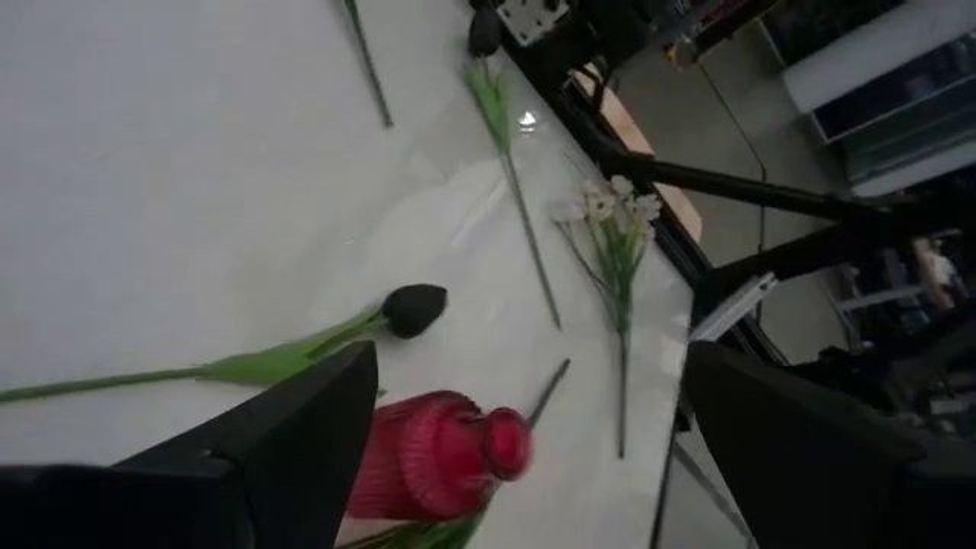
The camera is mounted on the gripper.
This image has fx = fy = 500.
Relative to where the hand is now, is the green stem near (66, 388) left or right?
left

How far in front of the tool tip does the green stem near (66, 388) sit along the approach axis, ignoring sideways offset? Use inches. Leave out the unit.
3.5

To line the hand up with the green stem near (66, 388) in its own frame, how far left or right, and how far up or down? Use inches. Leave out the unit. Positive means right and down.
[-7.8, 2.5]

